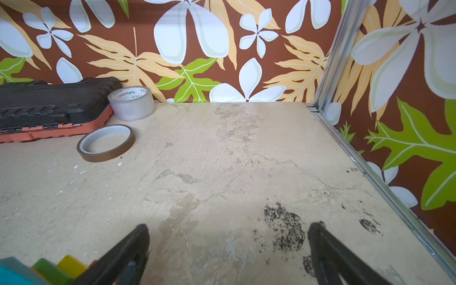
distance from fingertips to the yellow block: 11.9 cm.
